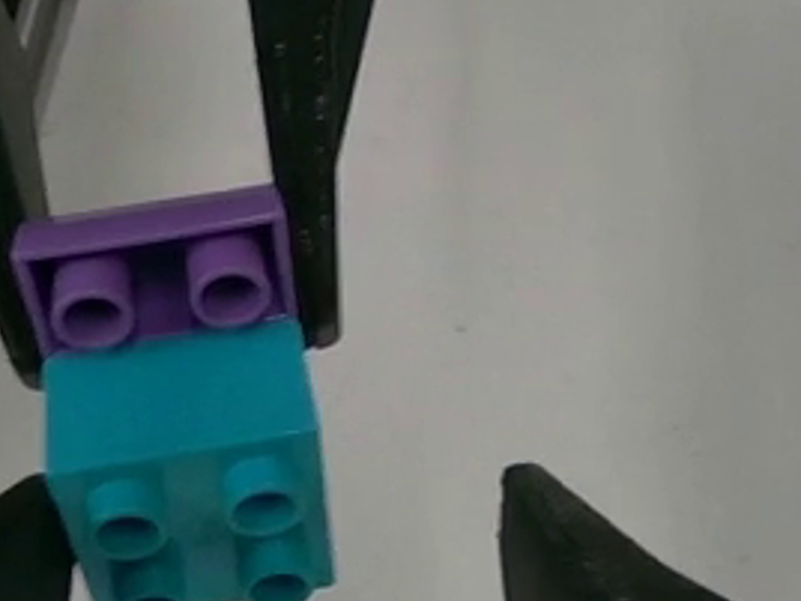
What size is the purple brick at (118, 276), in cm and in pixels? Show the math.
True span: about 3.3 cm
Opposite edges: (21, 293), (289, 249)
Apparent span = sqrt((289 - 21)^2 + (293 - 249)^2) = 272 px
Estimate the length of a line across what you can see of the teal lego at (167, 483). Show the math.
True span: about 3.1 cm
Opposite edges: (58, 501), (321, 459)
Apparent span = sqrt((321 - 58)^2 + (501 - 459)^2) = 266 px
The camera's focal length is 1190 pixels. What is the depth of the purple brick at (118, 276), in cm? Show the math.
Distance = focal length * true span / apparent span = 1190 * 3.3 / 272 = 14.4 cm
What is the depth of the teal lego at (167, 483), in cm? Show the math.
Distance = focal length * true span / apparent span = 1190 * 3.1 / 266 = 13.9 cm
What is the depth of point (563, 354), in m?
0.45
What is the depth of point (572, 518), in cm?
12.3
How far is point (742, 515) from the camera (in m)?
0.41
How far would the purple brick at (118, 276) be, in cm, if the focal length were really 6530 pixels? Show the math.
Distance = focal length * true span / apparent span = 6530 * 3.3 / 272 = 79.2 cm
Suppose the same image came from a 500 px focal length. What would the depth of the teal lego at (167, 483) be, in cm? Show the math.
Distance = focal length * true span / apparent span = 500 * 3.1 / 266 = 5.8 cm
